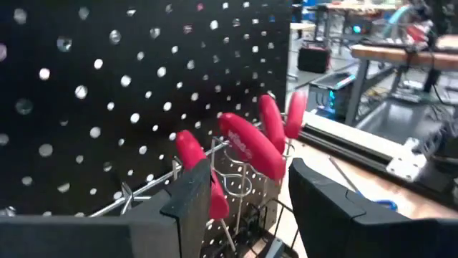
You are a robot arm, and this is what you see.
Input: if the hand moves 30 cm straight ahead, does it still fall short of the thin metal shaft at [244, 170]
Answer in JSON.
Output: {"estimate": false}
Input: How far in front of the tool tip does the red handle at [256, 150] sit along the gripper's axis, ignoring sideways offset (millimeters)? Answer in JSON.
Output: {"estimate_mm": 53}
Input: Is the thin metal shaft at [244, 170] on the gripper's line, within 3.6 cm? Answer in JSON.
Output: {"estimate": false}
